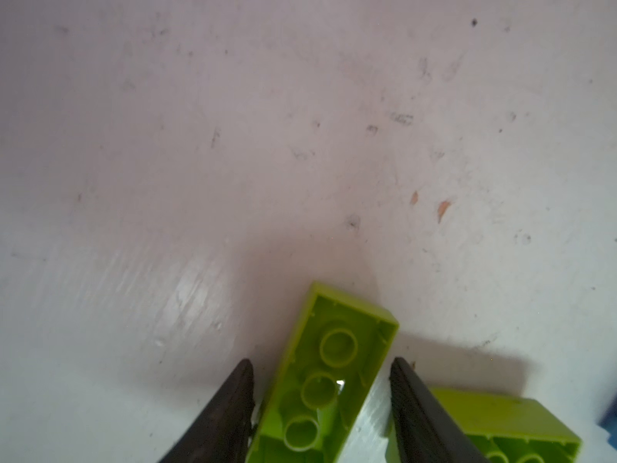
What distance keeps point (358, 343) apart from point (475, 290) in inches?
2.05

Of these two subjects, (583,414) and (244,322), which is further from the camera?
(583,414)

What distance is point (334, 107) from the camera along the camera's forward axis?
3.37 inches

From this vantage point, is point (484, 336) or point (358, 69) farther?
point (484, 336)

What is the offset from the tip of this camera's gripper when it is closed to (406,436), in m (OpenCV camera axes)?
(0.026, 0.010, -0.015)

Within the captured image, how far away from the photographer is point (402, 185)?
0.092 metres

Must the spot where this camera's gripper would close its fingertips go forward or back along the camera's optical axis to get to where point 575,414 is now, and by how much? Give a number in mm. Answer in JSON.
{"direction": "forward", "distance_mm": 22}

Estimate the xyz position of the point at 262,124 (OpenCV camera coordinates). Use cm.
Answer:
(-1.5, -3.3, 8.5)

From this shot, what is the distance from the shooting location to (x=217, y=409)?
0.072m

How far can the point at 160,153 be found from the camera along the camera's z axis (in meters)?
0.085

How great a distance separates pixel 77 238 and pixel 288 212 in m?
0.068

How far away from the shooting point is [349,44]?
0.271 ft

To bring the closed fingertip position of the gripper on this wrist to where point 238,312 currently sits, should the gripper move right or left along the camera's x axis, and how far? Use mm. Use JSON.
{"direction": "left", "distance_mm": 30}

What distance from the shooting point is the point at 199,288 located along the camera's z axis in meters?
0.094

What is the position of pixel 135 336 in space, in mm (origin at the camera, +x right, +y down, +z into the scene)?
(-60, 34, 95)

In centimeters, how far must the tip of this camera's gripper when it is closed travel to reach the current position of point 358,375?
1.4

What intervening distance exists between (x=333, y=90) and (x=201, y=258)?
6.9 cm

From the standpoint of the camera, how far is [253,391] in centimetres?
10.2

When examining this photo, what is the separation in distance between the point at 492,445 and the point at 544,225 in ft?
0.264

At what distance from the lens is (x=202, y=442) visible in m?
0.063

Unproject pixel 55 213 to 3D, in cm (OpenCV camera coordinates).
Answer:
(-7.9, -0.5, 8.6)

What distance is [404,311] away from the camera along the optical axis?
0.102 metres

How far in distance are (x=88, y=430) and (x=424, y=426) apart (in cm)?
11.5

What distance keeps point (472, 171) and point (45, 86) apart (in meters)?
0.139

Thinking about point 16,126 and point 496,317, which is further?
point 496,317
